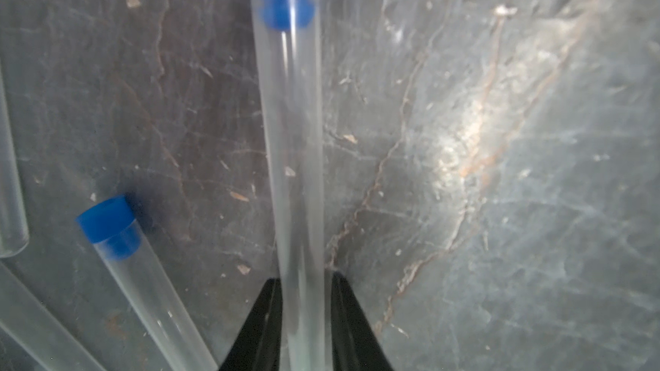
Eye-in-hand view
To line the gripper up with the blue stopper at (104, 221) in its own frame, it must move 2.4 cm up.
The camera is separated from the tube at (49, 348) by 14.3 cm.
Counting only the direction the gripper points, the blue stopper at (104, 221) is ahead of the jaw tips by 1.1 cm.
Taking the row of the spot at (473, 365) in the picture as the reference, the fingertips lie above it.
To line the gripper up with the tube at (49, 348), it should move 14.4 cm to the left and 6.9 cm down.
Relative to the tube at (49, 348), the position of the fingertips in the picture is higher.
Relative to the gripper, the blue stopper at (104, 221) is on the left.
